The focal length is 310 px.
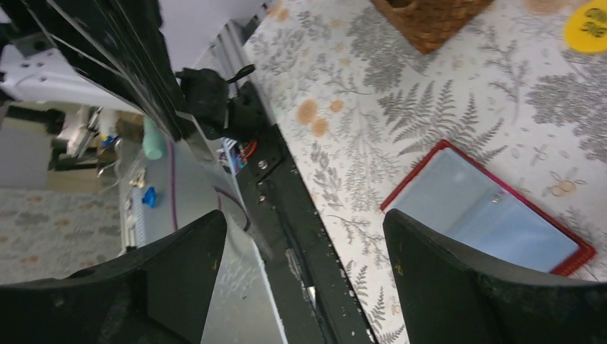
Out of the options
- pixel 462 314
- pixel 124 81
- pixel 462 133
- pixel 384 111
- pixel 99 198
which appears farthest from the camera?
pixel 99 198

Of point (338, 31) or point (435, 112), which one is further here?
point (338, 31)

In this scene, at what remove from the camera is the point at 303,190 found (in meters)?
0.446

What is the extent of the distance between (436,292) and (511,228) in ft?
0.766

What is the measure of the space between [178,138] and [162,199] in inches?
24.25

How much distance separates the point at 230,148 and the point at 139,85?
0.443m

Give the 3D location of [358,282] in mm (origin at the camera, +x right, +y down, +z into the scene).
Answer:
(62, 126, 362)

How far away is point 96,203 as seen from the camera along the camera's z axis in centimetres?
211.0

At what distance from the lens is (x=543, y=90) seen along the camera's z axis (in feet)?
0.928

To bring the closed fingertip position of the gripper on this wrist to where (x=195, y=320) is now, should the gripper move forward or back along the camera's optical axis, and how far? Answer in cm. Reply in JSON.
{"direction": "back", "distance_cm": 4.4}

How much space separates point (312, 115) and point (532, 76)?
27.0 centimetres

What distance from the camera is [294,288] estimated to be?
1.367ft

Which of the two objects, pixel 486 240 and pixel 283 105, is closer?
pixel 486 240

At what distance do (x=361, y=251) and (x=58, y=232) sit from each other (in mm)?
2183

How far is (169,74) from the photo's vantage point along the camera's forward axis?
15.0cm

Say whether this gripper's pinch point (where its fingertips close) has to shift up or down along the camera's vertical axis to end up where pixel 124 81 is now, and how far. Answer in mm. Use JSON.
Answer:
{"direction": "up", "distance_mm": 68}

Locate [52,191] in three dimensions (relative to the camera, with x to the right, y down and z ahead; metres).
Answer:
(-1.656, 0.105, 1.997)

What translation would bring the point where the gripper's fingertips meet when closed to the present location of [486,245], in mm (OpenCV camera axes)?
(165, 45, 130)

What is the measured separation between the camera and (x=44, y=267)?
1.714m

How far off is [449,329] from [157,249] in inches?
3.34

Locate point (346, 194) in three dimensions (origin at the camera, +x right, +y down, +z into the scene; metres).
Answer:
(0.051, 0.024, 0.399)

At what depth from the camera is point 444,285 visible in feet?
0.270

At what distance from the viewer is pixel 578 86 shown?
267mm

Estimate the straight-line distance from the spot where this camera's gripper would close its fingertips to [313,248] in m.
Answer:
0.276

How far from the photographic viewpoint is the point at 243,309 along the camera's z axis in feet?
1.545

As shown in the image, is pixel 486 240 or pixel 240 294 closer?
pixel 486 240

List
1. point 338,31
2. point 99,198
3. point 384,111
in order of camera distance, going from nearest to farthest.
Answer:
point 384,111, point 338,31, point 99,198
